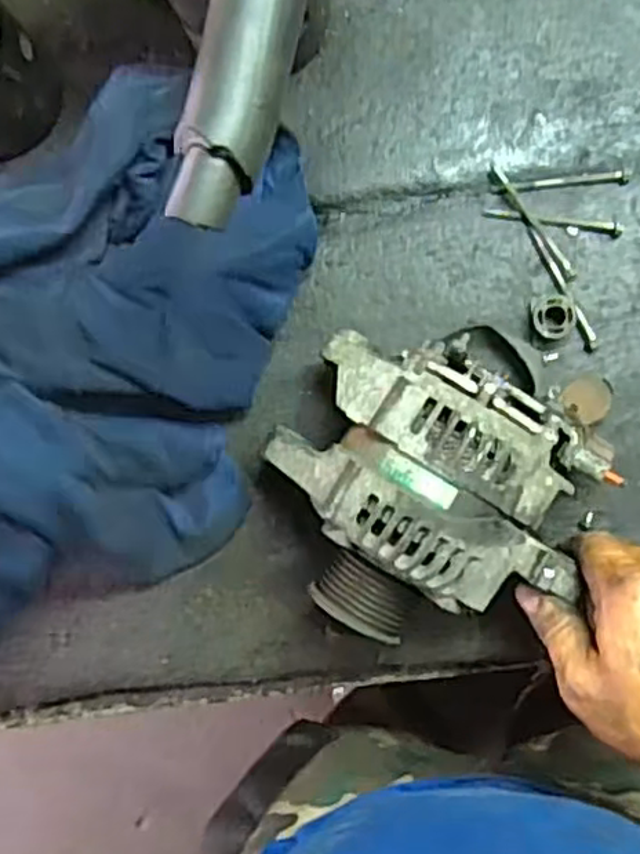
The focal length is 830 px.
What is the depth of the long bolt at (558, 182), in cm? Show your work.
Edges: (488, 180), (629, 180)
Real span ≈ 8.4 cm
Span in pixels = 629 − 488 = 141 px
Distance = focal length × real span ÷ span in pixels = 830 × 8.4 ÷ 141 = 49.4 cm
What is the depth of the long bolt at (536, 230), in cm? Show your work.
Edges: (489, 169), (570, 286)
Real span ≈ 8.5 cm
Span in pixels = √((570 − 489)² + (286 − 169)²) = 142 px
Distance = focal length × real span ÷ span in pixels = 830 × 8.5 ÷ 142 = 49.7 cm
